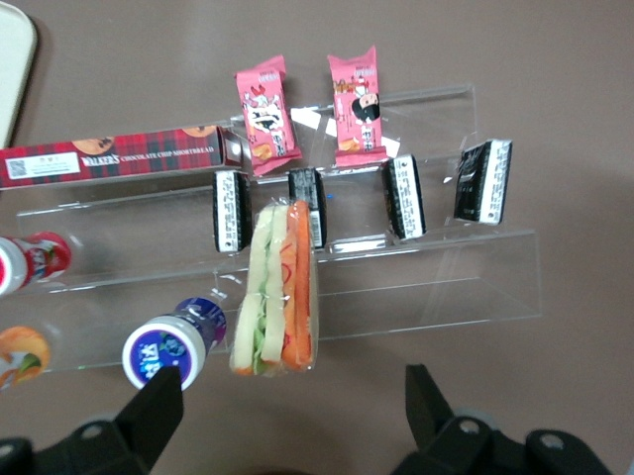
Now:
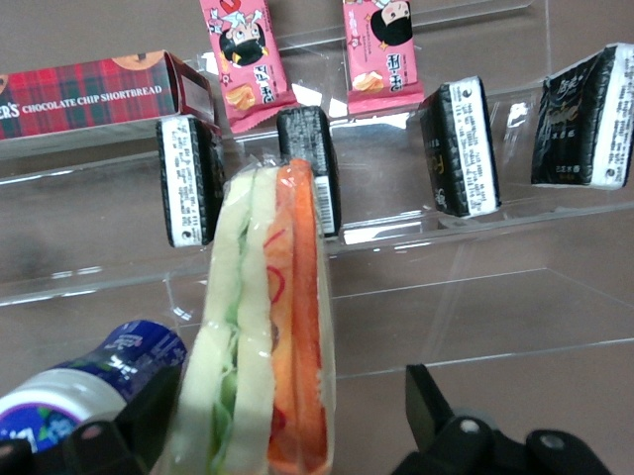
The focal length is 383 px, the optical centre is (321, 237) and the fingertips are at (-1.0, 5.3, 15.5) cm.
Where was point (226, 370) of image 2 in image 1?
[260, 315]
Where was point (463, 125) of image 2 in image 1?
[401, 183]
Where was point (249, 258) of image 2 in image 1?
[271, 259]
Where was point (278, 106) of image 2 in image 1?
[288, 157]
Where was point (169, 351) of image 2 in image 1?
[216, 316]
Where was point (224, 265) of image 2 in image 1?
[257, 262]
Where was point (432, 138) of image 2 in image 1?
[385, 188]
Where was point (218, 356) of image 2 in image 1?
[256, 308]
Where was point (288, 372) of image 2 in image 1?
[292, 317]
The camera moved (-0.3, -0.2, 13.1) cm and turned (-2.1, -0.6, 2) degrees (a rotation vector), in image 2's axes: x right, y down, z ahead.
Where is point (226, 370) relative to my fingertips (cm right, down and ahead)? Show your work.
Same point in image 1: (260, 315)
Lens distortion: small
Without the rotation = (260, 315) rotated by (2.1, 0.6, -2) degrees = (267, 302)
Shift in y = 302 - 370 = -68 px
Pixels from centre = 302 - 237 = 65 px
Depth = (focal length * move down - pixels from centre * move ahead) / shift = (383 * (-0.2) - 65 * 13.1) / (-68) = (-76.6 - 851.5) / (-68) = -928.1 / (-68) = 13.6 cm
Right of the camera = (x - centre x) * depth / focal length = (226 - 321) * 13.6 / 383 = -3.4 cm
Down from the camera = (y - centre y) * depth / focal length = (370 - 237) * 13.6 / 383 = 4.7 cm
From the fingertips = (right, down, depth) - fingertips = (-3.4, 4.7, 13.6) - (-1.0, 5.3, 15.5) = (-2.4, -0.6, -1.9) cm
Between the fingers? maybe
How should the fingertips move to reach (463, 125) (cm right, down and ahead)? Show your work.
Same point in image 1: (401, 183)
Lens distortion: small
Without the rotation = (401, 183) rotated by (2.1, 0.6, -2) degrees = (403, 166)
Shift in x = 403 - 463 = -60 px
Pixels from centre = 403 - 321 = 82 px
Depth = (focal length * move right - pixels from centre * move ahead) / shift = (383 * (-0.3) - 82 * 13.1) / (-60) = (-114.9 - 1074.2) / (-60) = -1189.1 / (-60) = 19.8 cm
Right of the camera = (x - centre x) * depth / focal length = (463 - 321) * 19.8 / 383 = 7.3 cm
Down from the camera = (y - centre y) * depth / focal length = (125 - 237) * 19.8 / 383 = -5.8 cm
From the fingertips = (right, down, depth) - fingertips = (7.3, -5.8, 19.8) - (-1.0, 5.3, 15.5) = (8.3, -11.1, 4.3) cm
Between the fingers? no
